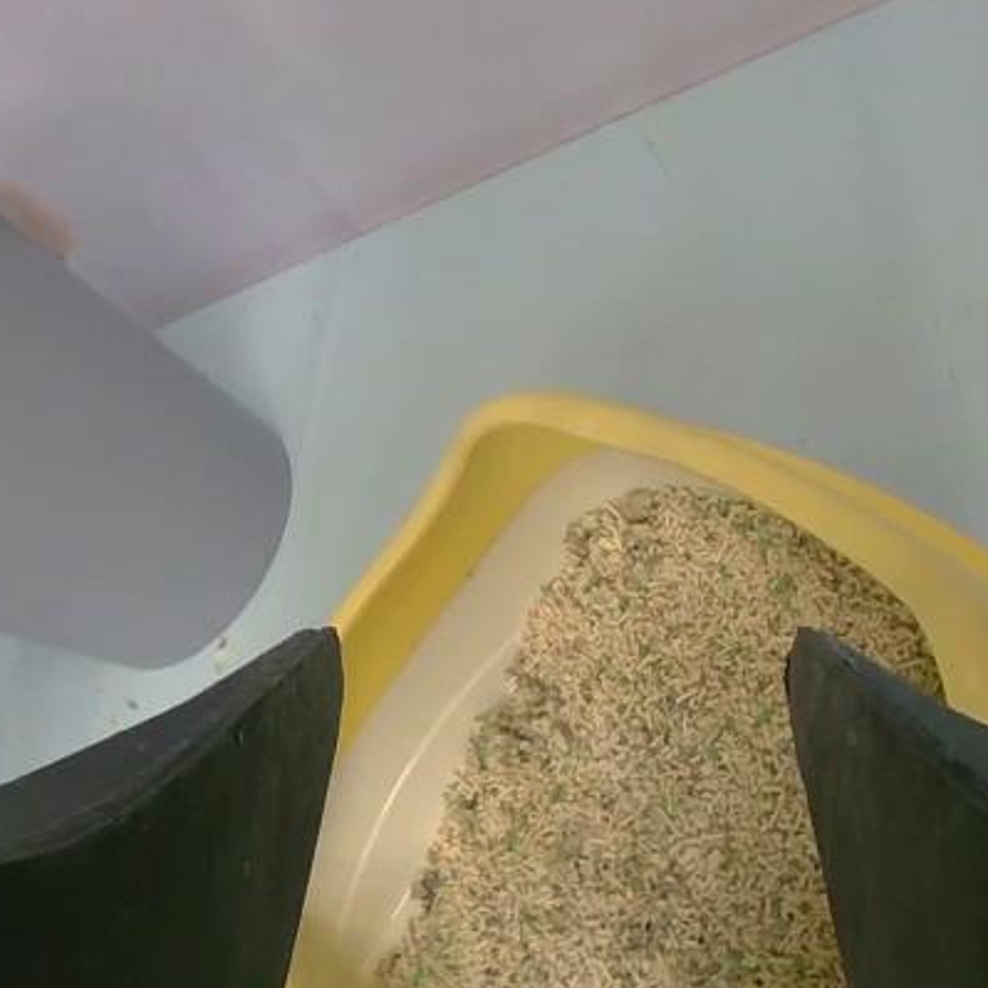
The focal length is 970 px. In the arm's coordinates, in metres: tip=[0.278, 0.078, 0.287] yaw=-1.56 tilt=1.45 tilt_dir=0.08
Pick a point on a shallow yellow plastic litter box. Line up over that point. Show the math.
Shallow yellow plastic litter box: at (429, 622)
Going straight down, the gripper lands at: (958, 920)
Gap right in the image ≈ -0.179 m
Gap up in the image ≈ 0.128 m
Image right, in the arm's axes = (cos(yaw), sin(yaw)) = (cos(-1.56), sin(-1.56)) = (0.011, -1.000)
Image up, in the arm's axes = (-sin(yaw), cos(yaw)) = (1.000, 0.011)
Move = gap right × image right + gap up × image up = -0.179 × (0.011, -1.000) + 0.128 × (1.000, 0.011) = (0.126, 0.180) m
Goal = tip + move = (0.278, 0.078) + (0.126, 0.180) = (0.404, 0.258) m
Length of the move = √(0.126² + 0.180²) = 0.220 m
Already lined up (within 0.02 m)? 0.220 ≥ 0.02, so no
